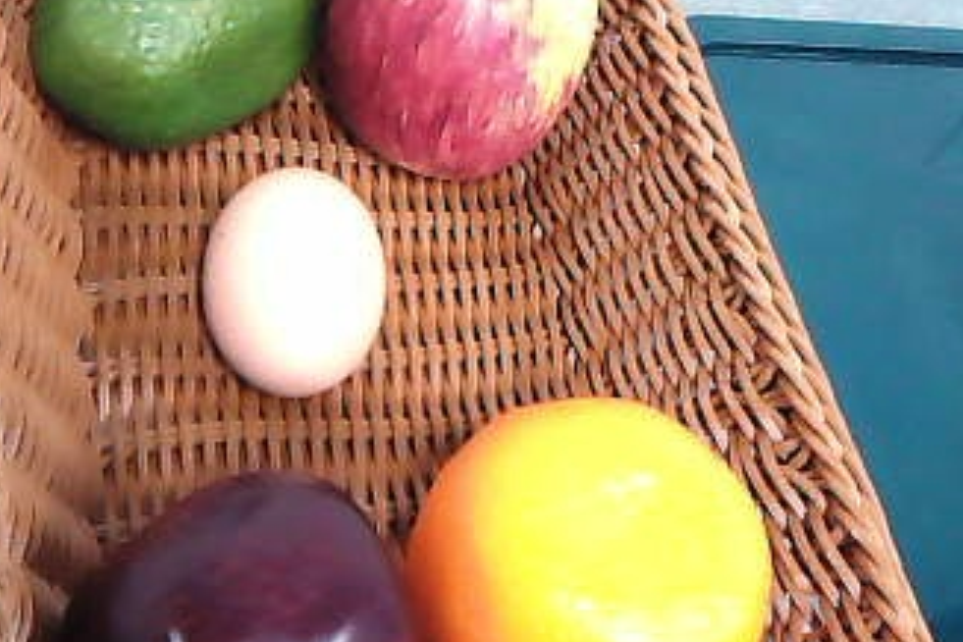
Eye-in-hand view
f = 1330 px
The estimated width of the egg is 43 mm.
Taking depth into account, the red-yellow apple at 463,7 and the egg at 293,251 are 76 mm apart.
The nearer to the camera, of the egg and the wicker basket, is the egg.
